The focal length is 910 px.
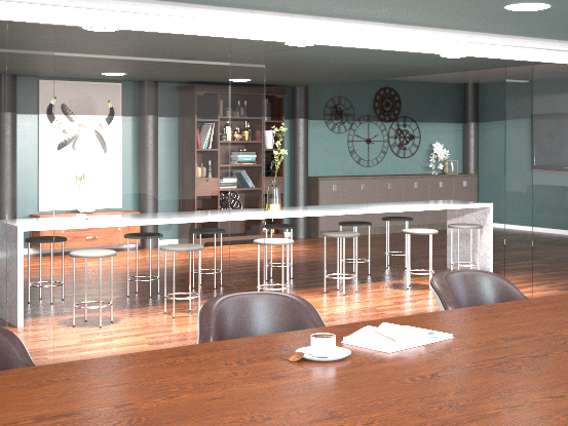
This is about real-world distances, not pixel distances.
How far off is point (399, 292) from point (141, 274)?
3.36 metres

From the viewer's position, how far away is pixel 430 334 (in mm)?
2662

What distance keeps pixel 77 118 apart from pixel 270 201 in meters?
3.20

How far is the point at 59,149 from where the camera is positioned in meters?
4.72

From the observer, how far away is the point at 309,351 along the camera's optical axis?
2462mm

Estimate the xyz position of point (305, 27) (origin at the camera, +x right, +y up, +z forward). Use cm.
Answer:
(13, 112, 541)

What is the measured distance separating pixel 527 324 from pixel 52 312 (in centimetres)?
274

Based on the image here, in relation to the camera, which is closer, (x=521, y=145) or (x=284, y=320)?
(x=284, y=320)

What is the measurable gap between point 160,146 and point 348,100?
8159mm

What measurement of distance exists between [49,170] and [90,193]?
250 mm

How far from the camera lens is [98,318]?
4895mm

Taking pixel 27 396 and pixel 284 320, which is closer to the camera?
pixel 27 396

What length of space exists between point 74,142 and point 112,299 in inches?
34.0

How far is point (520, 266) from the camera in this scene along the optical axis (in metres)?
6.63

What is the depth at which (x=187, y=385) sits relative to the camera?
2.14 metres

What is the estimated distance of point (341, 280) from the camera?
8499 mm

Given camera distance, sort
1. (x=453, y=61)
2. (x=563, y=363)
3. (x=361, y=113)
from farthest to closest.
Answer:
1. (x=361, y=113)
2. (x=453, y=61)
3. (x=563, y=363)

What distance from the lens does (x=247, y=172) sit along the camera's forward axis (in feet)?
17.5

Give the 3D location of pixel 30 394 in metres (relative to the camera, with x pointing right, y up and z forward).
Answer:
(-0.56, -0.40, 2.08)

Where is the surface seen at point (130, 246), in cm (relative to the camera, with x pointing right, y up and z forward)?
(-82, -18, 497)

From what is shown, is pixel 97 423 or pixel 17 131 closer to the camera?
pixel 97 423

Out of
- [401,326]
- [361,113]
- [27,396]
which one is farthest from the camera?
[361,113]

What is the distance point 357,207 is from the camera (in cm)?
812
